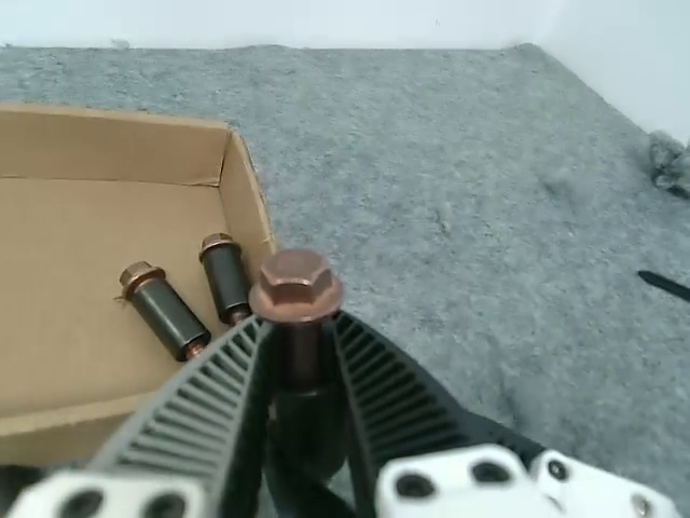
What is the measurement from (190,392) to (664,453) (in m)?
0.233

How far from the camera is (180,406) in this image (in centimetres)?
8.9

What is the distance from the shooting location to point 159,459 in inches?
3.05

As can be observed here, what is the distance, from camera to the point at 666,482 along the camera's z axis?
0.217 meters

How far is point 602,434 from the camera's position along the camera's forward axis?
0.722 feet

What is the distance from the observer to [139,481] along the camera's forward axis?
71 mm

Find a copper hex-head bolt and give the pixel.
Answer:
[295, 287]

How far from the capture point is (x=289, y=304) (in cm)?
11.3

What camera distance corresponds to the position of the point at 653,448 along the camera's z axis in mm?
226

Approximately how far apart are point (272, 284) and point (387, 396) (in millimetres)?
37

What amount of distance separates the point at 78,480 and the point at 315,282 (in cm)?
5.9

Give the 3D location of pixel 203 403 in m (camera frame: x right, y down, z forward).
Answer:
(-0.025, 0.027, 0.091)

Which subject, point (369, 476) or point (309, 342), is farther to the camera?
point (309, 342)

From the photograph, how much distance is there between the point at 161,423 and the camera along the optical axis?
0.086 meters

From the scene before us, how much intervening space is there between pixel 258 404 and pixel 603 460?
188 millimetres

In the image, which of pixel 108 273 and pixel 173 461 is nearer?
pixel 173 461

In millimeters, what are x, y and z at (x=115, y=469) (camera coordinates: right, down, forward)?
(-34, 32, 75)

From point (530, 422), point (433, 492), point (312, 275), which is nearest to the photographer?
point (433, 492)
